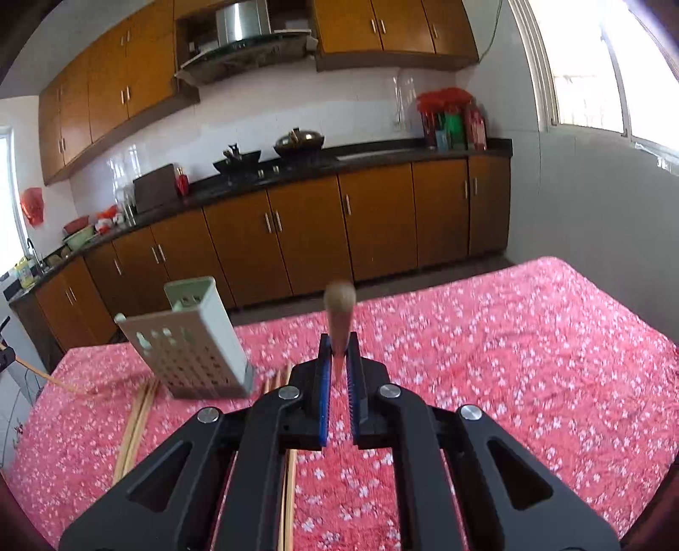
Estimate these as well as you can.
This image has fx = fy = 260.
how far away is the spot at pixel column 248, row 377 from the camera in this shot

About 29.8 centimeters from the camera.

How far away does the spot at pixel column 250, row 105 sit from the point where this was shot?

Approximately 149.7 centimeters.

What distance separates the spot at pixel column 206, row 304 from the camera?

The depth is 23.0 centimeters.

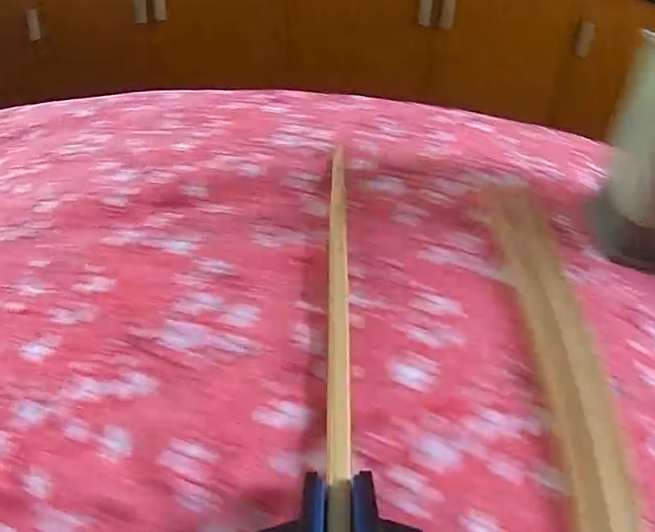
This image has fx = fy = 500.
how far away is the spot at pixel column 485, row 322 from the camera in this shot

About 17.0 centimeters from the camera.

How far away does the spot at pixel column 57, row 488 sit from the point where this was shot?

Approximately 11.3 centimeters.

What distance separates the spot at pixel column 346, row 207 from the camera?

The depth is 21.8 centimeters.

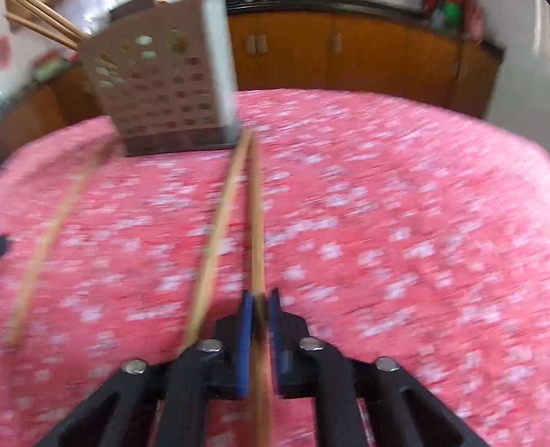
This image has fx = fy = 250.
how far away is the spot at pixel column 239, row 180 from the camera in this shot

About 18.6 centimeters from the camera.

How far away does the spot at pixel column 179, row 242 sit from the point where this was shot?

Approximately 15.0 centimeters.

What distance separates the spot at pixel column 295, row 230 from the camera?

The depth is 15.4 centimeters.

